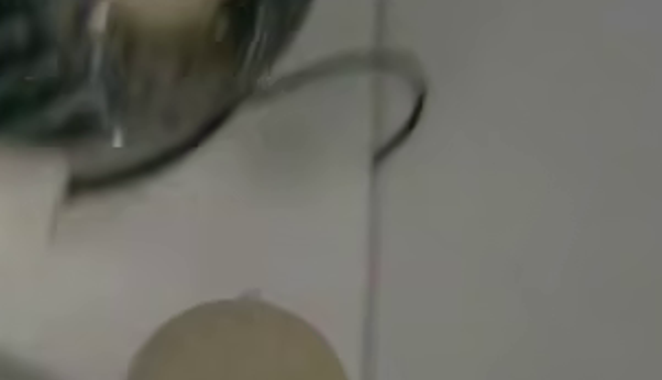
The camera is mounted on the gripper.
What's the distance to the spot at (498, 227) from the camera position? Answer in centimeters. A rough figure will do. Roughly 65 centimeters from the viewpoint.
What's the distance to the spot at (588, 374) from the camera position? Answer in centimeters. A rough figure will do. Roughly 65 centimeters from the viewpoint.
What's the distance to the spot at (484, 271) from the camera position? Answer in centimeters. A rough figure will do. Roughly 63 centimeters from the viewpoint.
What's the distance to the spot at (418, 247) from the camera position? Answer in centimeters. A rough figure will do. Roughly 60 centimeters from the viewpoint.
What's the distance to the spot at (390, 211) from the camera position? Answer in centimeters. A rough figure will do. Roughly 60 centimeters from the viewpoint.
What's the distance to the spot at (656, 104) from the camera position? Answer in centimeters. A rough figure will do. Roughly 77 centimeters from the viewpoint.
